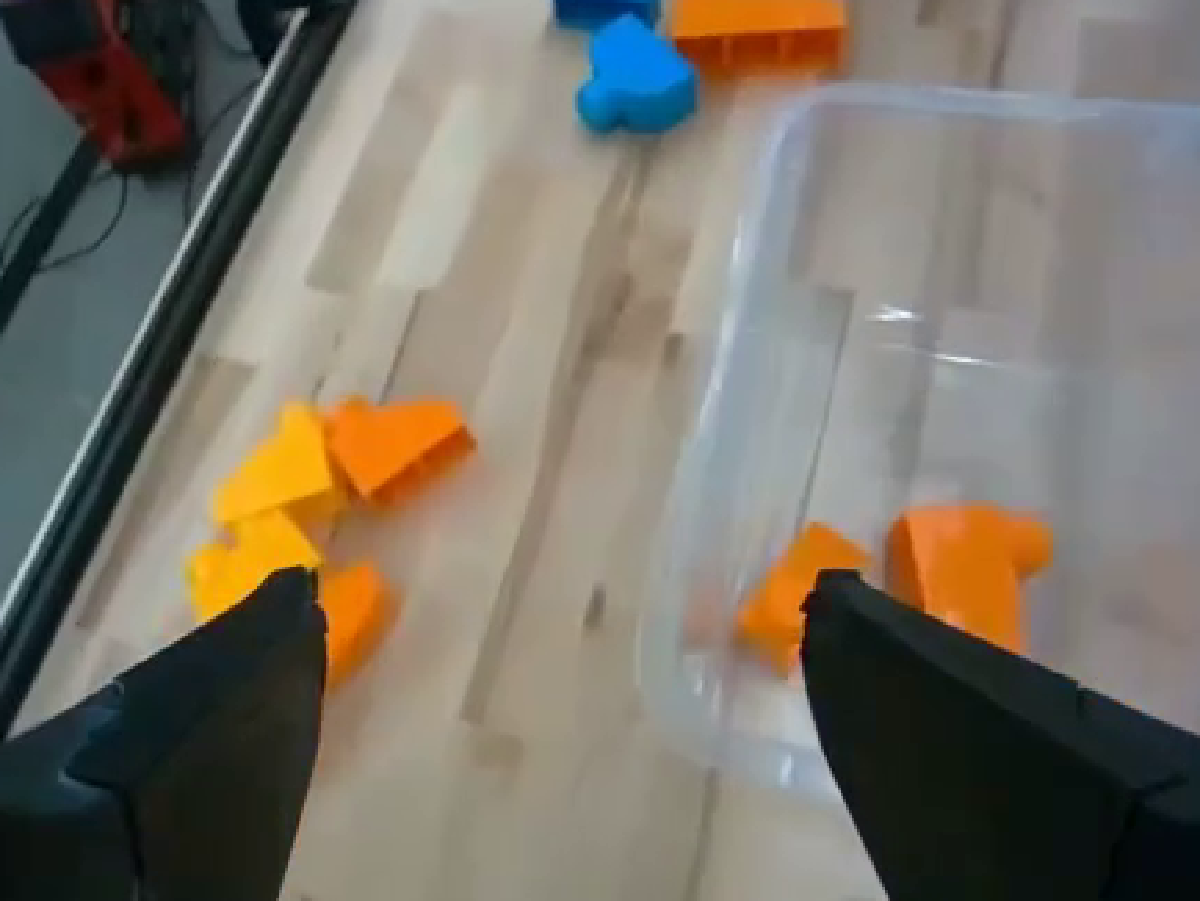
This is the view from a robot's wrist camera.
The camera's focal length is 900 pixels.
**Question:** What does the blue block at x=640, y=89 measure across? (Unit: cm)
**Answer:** 5.8 cm

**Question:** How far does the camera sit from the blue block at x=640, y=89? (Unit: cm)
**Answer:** 50.4 cm

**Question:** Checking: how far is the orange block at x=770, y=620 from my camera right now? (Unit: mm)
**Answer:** 368 mm

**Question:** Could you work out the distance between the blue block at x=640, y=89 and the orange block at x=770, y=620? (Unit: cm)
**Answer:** 30.8 cm

